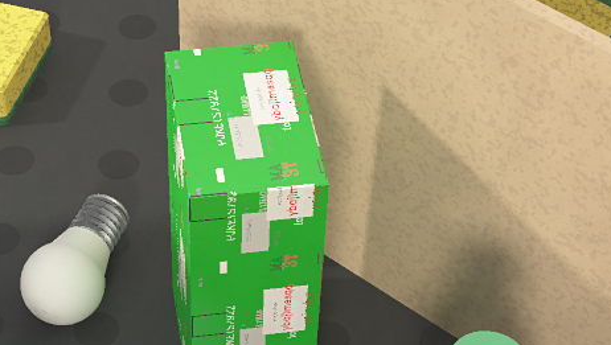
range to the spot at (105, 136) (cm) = 86.2
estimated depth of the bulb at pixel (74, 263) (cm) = 74.4
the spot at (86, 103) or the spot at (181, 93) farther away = spot at (86, 103)
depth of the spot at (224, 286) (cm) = 65.2
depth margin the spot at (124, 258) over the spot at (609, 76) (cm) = 19.6
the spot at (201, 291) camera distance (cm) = 65.2
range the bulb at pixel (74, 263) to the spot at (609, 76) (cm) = 28.5
